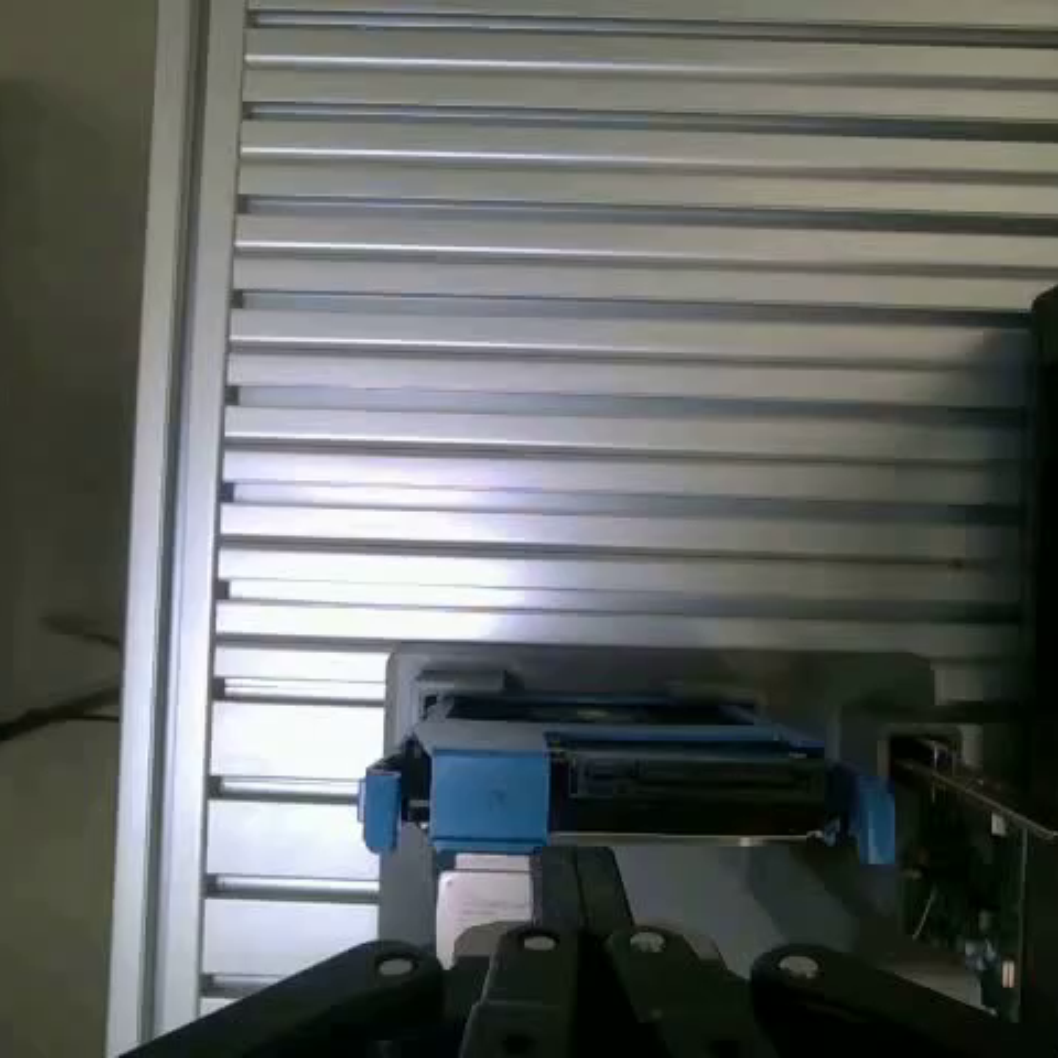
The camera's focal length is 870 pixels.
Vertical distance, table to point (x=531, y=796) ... 160 mm
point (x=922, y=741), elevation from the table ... 43 mm
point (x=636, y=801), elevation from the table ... 154 mm
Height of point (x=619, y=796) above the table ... 154 mm
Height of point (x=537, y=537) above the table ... 0 mm
